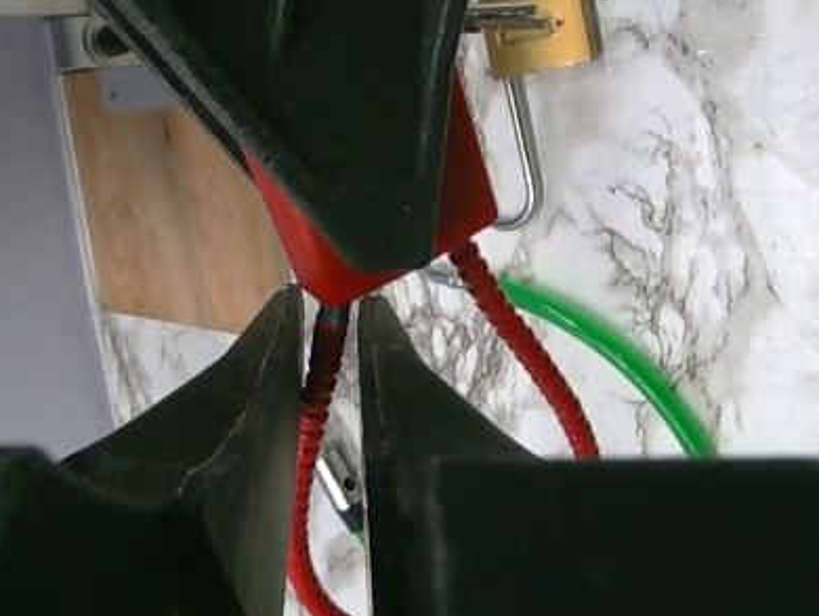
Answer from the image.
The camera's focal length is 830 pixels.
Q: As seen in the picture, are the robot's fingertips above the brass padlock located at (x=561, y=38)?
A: No.
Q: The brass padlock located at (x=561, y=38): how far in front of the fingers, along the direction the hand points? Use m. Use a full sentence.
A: To be level with the brass padlock located at (x=561, y=38), the gripper must still advance 0.244 m.
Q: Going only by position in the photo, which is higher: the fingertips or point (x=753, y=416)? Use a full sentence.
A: In the photo, the fingertips appear higher than point (x=753, y=416).
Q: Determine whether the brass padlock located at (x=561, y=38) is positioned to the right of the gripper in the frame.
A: yes
